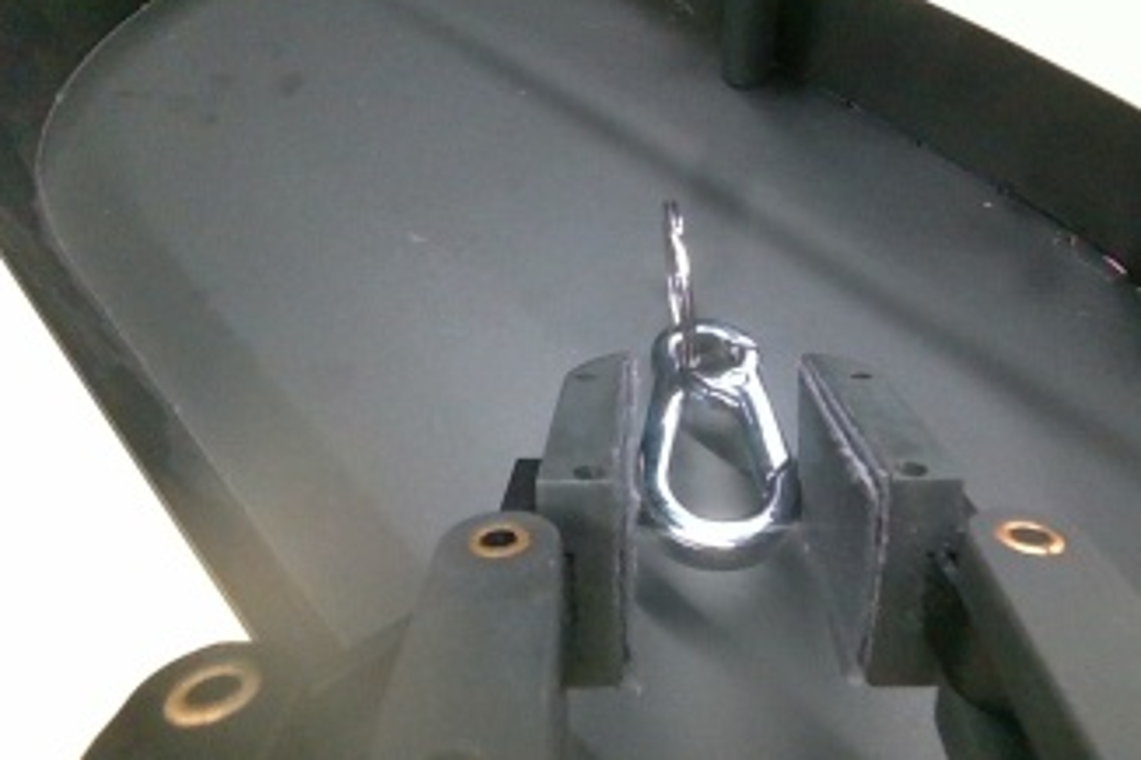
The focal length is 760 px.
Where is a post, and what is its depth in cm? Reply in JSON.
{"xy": [750, 15], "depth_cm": 16.6}
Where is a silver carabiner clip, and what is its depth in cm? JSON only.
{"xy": [712, 467], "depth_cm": 11.5}
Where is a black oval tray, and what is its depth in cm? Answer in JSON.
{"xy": [344, 218], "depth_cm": 16.5}
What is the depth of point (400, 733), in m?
0.049
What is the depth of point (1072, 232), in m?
0.152
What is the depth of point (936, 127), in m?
0.162
